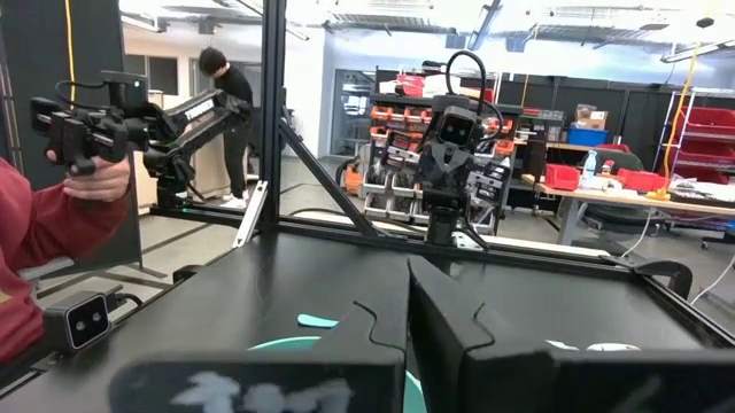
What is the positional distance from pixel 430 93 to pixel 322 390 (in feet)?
7.856

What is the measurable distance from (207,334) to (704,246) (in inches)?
190.72

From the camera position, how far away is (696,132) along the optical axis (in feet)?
11.381

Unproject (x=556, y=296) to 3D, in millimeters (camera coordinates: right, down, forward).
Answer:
(298, 140, 588)

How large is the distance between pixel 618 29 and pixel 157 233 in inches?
196.19

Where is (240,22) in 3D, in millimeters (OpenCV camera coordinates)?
(-1561, -2267, 4491)

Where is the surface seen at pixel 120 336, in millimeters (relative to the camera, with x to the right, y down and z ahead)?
(-265, 137, 392)

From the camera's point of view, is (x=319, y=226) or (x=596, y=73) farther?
(x=596, y=73)

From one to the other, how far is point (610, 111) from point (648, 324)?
13.619 feet

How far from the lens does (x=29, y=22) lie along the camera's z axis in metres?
1.644

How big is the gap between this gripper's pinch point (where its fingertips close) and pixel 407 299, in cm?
3.4

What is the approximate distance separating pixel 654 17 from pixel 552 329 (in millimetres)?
4746

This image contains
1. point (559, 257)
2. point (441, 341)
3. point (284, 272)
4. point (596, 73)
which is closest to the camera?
point (441, 341)

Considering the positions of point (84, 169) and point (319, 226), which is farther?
point (319, 226)

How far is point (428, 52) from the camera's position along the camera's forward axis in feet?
15.022

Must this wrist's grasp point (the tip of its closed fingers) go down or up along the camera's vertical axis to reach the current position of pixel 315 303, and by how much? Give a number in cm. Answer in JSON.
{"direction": "down", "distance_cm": 11.0}

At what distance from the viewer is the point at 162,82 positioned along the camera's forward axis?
415.1 centimetres

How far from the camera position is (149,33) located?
4.071 meters

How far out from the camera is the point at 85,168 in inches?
18.47

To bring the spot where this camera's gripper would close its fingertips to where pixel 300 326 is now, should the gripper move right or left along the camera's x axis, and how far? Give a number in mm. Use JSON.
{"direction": "left", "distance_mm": 93}

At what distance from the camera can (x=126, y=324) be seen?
16.33 inches

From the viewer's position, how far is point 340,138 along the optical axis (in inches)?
194.24

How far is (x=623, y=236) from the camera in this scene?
10.131 feet

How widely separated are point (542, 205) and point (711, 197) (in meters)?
1.912

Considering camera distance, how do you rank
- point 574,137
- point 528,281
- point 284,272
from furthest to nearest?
point 574,137 > point 528,281 > point 284,272

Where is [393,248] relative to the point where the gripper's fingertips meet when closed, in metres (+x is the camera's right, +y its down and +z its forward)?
(0.038, 0.060, 0.626)

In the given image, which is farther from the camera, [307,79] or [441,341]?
[307,79]
